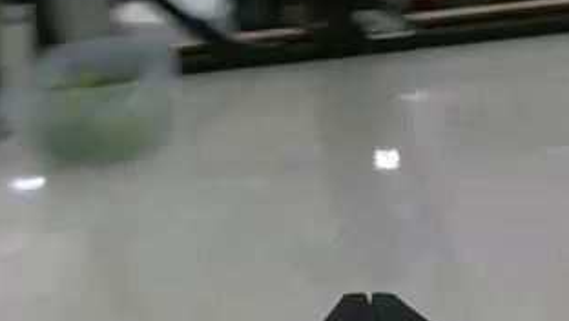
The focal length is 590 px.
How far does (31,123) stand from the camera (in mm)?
507

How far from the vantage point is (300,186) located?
0.44m

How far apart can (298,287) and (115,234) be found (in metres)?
0.15

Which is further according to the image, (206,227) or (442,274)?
(206,227)

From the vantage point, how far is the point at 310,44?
72.5cm

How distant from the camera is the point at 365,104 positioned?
573mm

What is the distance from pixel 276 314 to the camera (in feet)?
1.03

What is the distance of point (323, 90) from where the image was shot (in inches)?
24.74

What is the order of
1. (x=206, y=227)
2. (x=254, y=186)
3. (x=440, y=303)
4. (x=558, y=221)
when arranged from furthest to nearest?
(x=254, y=186)
(x=206, y=227)
(x=558, y=221)
(x=440, y=303)

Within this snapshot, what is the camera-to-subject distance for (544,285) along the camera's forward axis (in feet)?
1.00

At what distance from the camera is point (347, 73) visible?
0.67 m

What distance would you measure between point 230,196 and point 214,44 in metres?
0.35

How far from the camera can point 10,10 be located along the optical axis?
2.296ft

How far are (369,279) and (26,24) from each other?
0.55 metres

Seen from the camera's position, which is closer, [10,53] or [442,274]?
[442,274]

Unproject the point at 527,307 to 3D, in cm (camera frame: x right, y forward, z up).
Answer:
(12.4, 29.0, -7.5)

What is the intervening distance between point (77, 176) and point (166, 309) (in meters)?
0.23

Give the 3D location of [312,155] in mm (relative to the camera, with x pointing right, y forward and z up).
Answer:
(23, 485, 3)

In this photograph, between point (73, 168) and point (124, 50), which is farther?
point (124, 50)

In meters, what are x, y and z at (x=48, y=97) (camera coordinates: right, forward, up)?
(-0.191, 0.495, 0.050)

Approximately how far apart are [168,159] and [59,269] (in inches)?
6.38

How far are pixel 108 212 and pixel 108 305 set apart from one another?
4.54 inches

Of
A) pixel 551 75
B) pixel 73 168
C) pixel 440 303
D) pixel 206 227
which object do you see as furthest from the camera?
pixel 551 75
